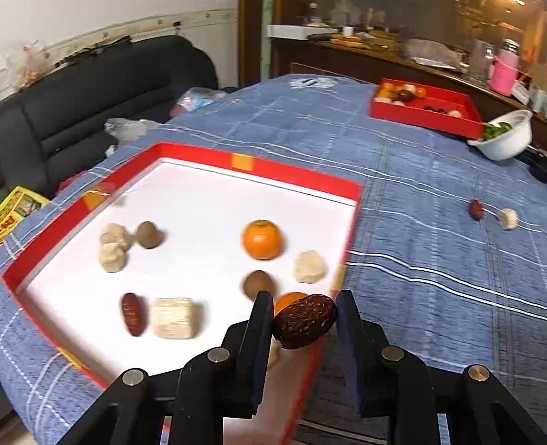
**ok so the wrinkled dark red date at (304,321) and the black sofa at (64,121), which one is further away from the camera in this shot**
the black sofa

**What distance separates the surface at (231,50) from the camera? No need to be exact.**
about 148 centimetres

**Depth estimate for the surface at (321,71), please. No need to be exact.**
about 102 centimetres

**Estimate the camera's range to the surface at (170,178). No need to be exact.**
about 33 centimetres

**Find the distance between the surface at (115,91) and the camera. No need to be exact.**
about 95 centimetres

**Estimate the distance between the camera and the surface at (404,156). No need to be exact.**
about 39 centimetres

**Order the surface at (260,345) and the surface at (408,266) by distance to the camera: which is closest?**
the surface at (260,345)

**If you measured straight from the black sofa at (64,121) to the wrinkled dark red date at (304,321) with a ruler, what would you get? No need to be exact.**
about 117 centimetres

